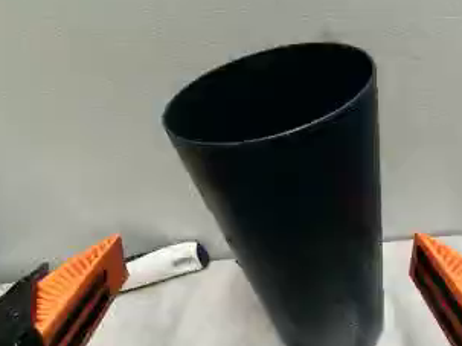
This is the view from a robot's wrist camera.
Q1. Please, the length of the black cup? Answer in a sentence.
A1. The longest visible dimension of the black cup is 151 millimeters.

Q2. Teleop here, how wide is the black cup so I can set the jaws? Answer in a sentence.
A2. To fit around the black cup, the fingers should spread 73 millimeters.

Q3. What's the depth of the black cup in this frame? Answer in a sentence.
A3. The black cup is at a depth of 132 millimeters.

